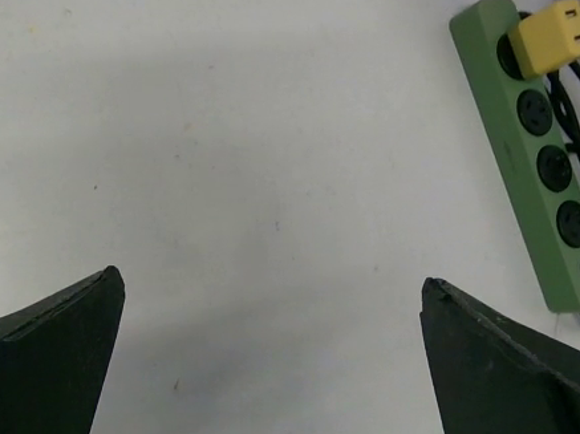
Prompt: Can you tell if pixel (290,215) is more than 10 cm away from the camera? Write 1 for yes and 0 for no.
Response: 1

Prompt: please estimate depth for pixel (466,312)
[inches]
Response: About 4.5 in

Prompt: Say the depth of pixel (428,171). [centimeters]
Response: About 37.4 cm

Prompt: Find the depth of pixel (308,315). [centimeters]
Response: About 31.5 cm

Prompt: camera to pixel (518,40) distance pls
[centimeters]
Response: About 37.9 cm

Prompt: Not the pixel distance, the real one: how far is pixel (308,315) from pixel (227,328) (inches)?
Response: About 2.0 in

